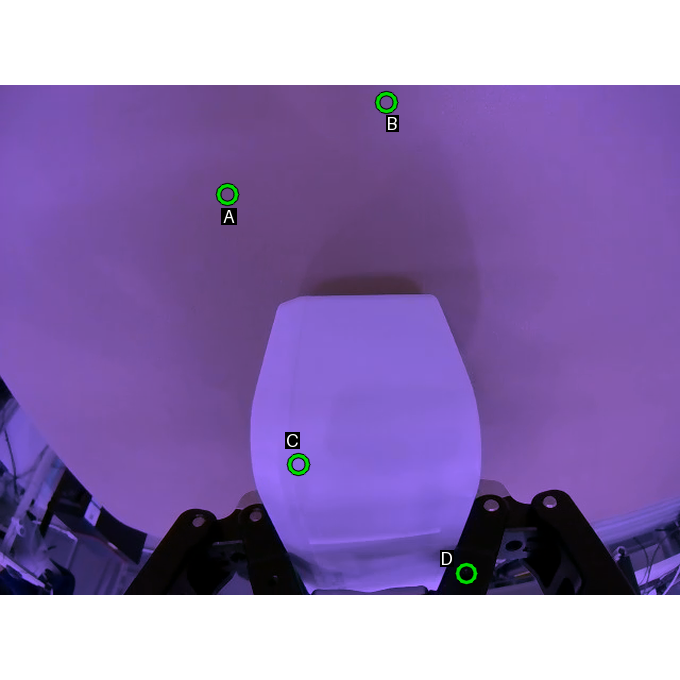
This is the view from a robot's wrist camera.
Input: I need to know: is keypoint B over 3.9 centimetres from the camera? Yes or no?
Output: yes
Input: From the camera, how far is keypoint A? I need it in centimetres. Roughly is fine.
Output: That's 11 centimetres.
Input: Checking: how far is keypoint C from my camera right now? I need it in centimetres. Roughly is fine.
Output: Around 8 centimetres.
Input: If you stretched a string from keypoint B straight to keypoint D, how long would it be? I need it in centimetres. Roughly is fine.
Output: Around 12 centimetres, point to point.
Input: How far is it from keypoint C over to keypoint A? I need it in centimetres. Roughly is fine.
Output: Around 8 centimetres, point to point.
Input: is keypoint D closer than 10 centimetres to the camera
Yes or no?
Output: yes
